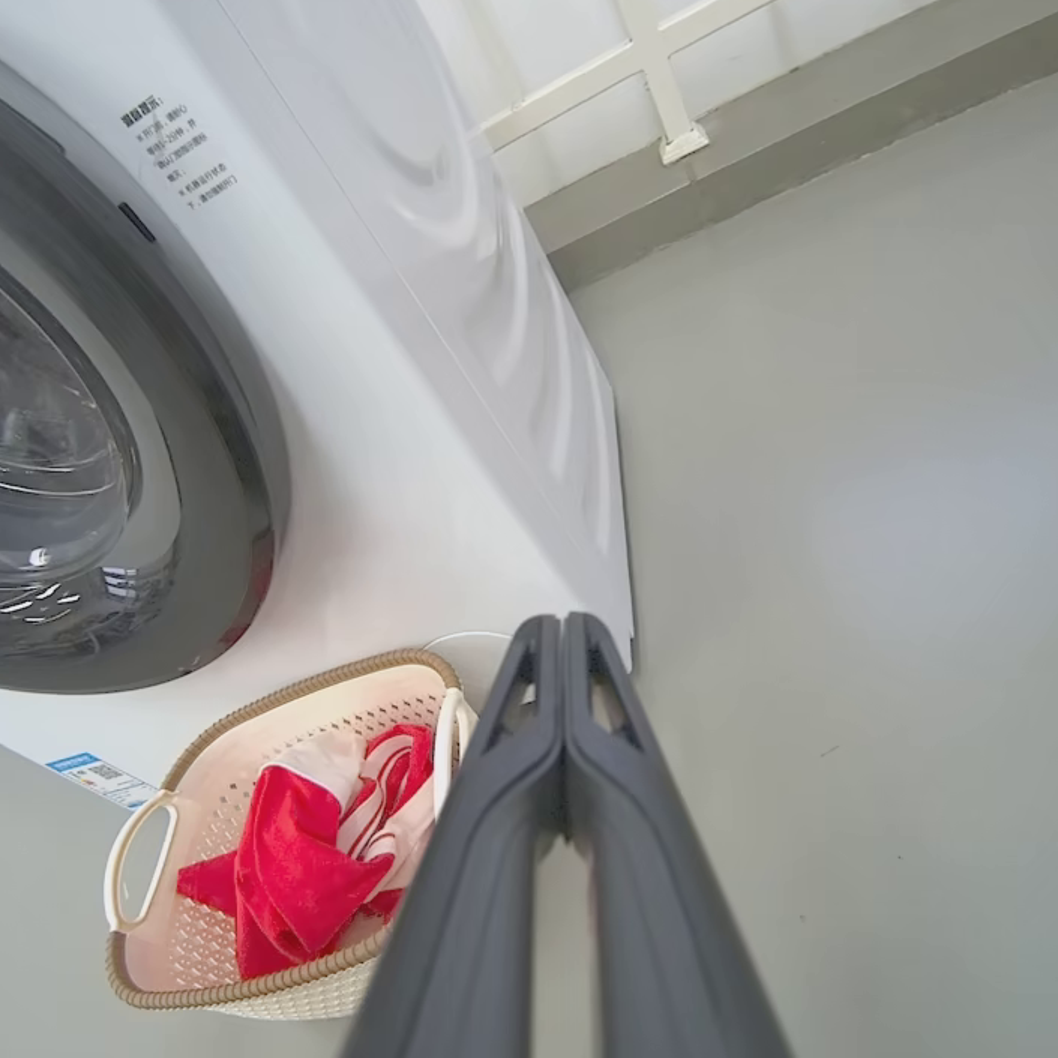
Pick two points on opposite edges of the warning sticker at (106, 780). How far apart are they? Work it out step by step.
Actual size ≈ 9.9 cm
Edge pixels: (63, 758), (146, 800)
Apparent size = √((146 − 63)² + (800 − 758)²) = 93 px
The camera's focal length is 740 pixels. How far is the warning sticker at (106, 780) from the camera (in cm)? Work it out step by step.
Depth = focal length × actual size ÷ apparent size = 740 × 9.9 ÷ 93 = 78.8 cm
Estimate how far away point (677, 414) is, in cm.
89.5
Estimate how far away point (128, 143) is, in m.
0.339
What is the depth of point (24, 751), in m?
0.751
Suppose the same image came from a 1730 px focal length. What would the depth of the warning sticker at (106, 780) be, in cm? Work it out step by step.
Depth = focal length × actual size ÷ apparent size = 1730 × 9.9 ÷ 93 = 184.2 cm
